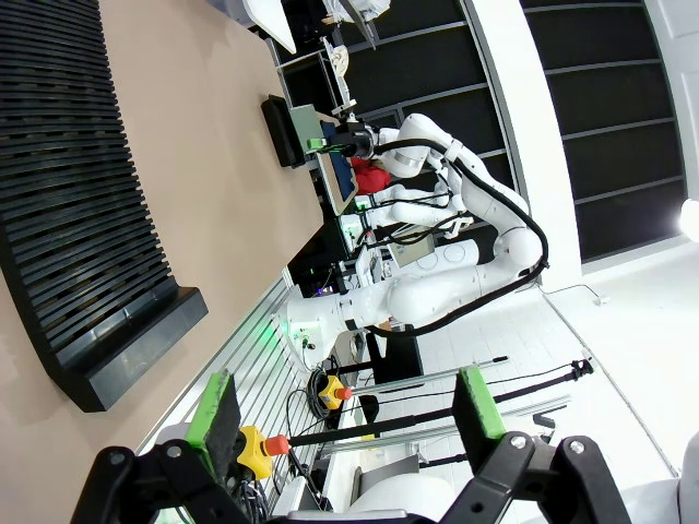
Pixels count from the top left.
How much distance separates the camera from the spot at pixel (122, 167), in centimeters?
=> It's roughly 33.3 centimeters from the lens.
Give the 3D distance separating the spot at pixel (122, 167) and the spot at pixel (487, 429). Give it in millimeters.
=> It comes to 375 millimeters.
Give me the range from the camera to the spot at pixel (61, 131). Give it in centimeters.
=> Roughly 25.2 centimeters.
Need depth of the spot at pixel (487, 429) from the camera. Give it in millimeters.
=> The camera is 103 millimeters from the spot at pixel (487, 429).
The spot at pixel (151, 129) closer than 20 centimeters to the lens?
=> No
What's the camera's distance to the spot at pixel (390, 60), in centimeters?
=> Maybe 445.9 centimeters.
